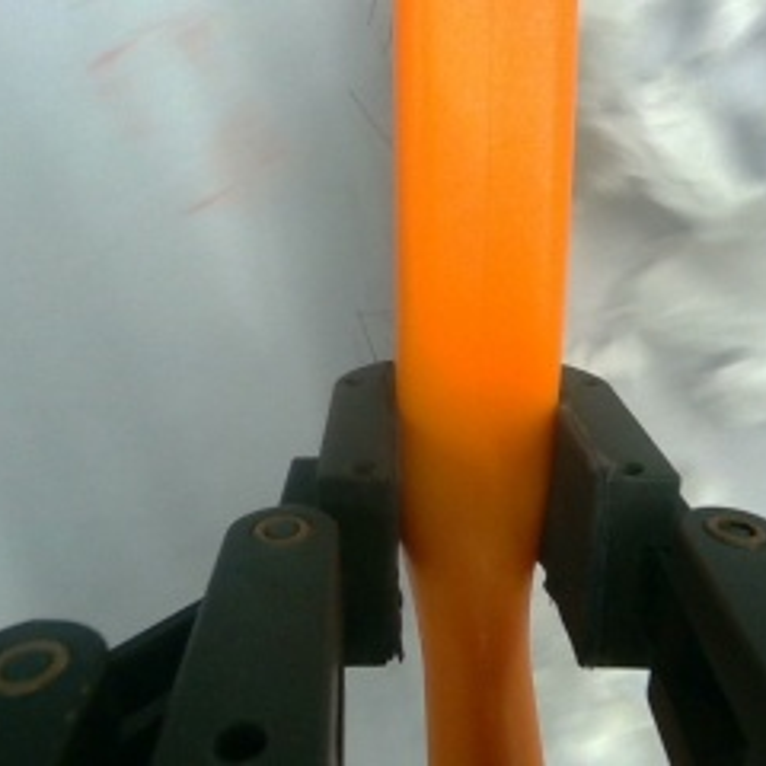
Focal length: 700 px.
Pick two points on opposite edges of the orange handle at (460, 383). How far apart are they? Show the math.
Real size ≈ 2.0 cm
Opposite edges: (400, 383), (556, 383)
Size in pixels = 556 - 400 = 156 px
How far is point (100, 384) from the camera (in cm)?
16.3
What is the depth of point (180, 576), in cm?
16.3
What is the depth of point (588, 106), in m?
0.164
